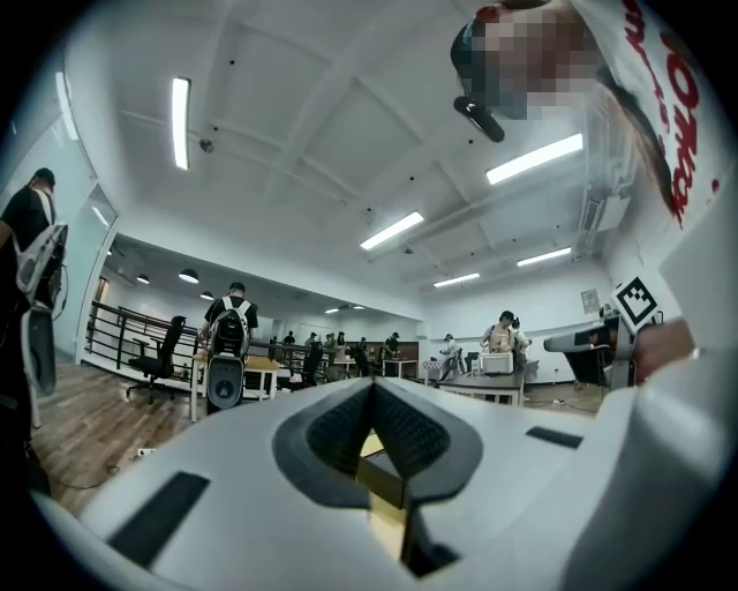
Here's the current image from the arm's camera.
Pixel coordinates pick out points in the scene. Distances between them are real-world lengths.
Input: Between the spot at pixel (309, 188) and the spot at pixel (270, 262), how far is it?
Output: 1.51 m.
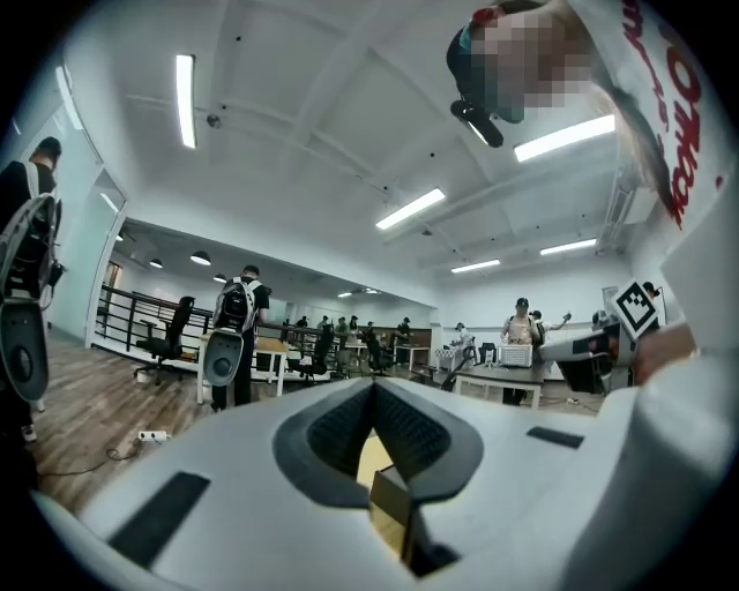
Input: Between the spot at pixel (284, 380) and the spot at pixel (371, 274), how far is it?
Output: 2.81 m.
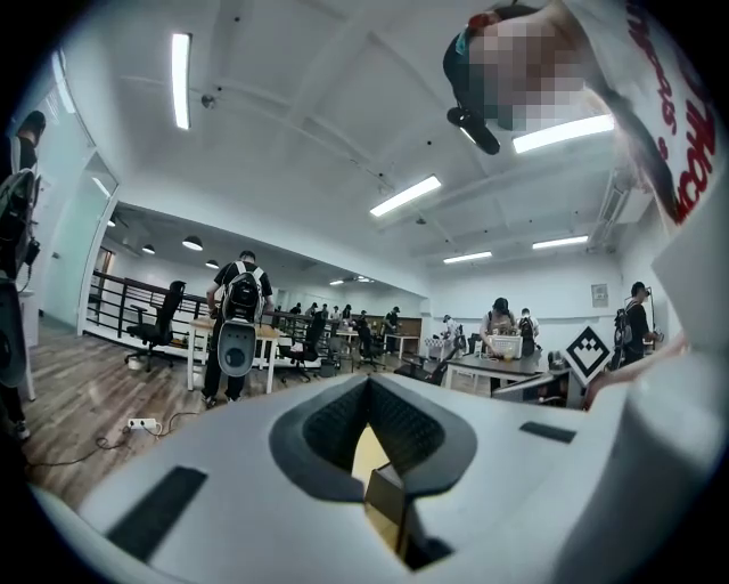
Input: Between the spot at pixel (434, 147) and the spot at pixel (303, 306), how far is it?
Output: 4.85 m.
